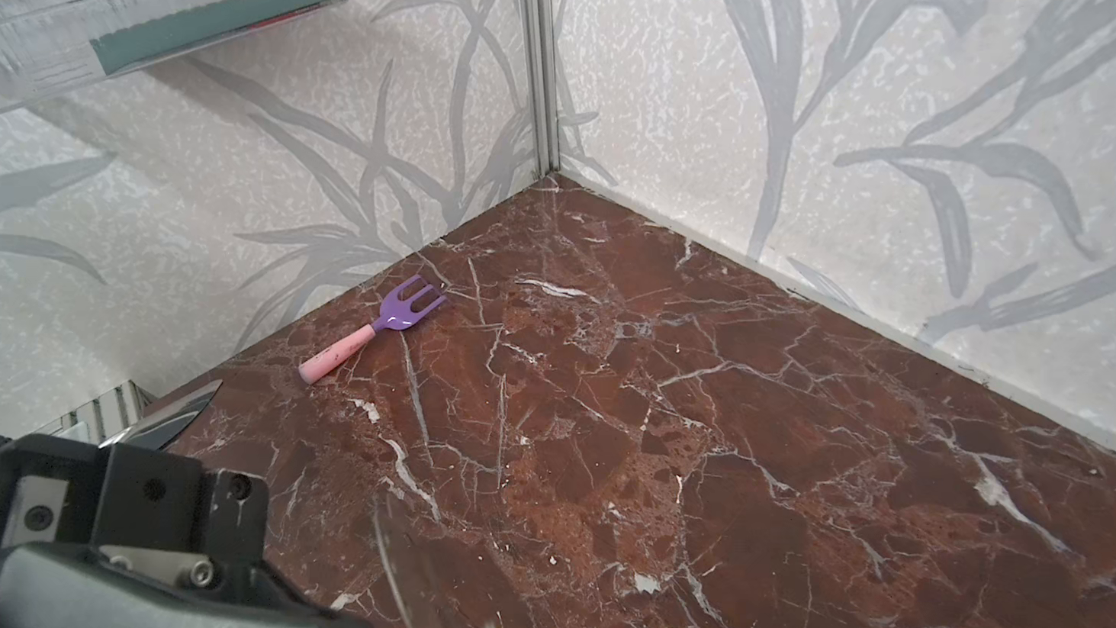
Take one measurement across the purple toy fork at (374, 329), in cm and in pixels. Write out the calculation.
Physical size ≈ 20.1 cm
Endpoints: (306, 382), (432, 285)
Apparent size = √((432 − 306)² + (382 − 285)²) = 159 px
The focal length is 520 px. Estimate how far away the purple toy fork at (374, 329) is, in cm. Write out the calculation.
Depth = focal length × physical size / apparent size = 520 × 20.1 / 159 = 65.7 cm
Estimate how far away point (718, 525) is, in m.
0.446
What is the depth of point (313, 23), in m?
0.621
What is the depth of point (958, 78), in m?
0.431
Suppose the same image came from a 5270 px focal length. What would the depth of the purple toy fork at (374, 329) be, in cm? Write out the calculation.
Depth = focal length × physical size / apparent size = 5270 × 20.1 / 159 = 666.2 cm
